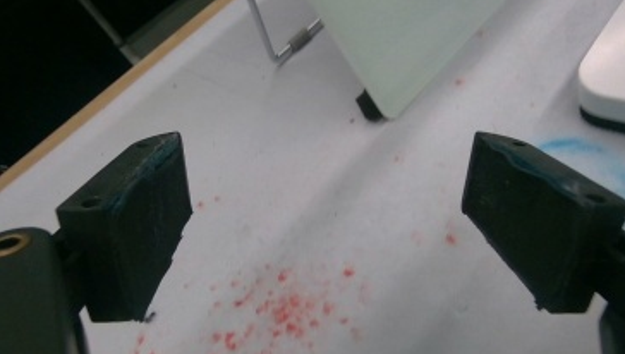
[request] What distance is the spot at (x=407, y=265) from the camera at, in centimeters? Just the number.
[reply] 15.4
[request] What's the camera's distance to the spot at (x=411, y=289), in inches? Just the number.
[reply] 5.8
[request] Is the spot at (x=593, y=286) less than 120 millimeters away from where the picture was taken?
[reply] Yes
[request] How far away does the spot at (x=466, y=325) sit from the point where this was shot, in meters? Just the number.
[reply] 0.132
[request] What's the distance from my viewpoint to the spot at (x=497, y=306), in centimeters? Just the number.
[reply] 13.2
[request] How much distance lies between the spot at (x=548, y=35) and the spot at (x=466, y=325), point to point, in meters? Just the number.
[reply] 0.165
